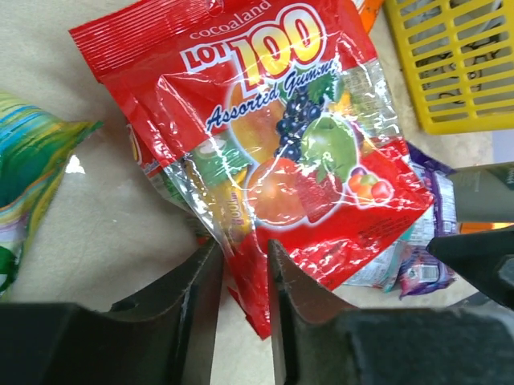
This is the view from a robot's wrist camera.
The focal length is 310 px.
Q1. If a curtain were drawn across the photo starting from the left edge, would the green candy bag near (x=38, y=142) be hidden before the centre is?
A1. Yes.

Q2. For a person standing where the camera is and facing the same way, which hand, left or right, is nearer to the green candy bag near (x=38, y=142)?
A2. Left.

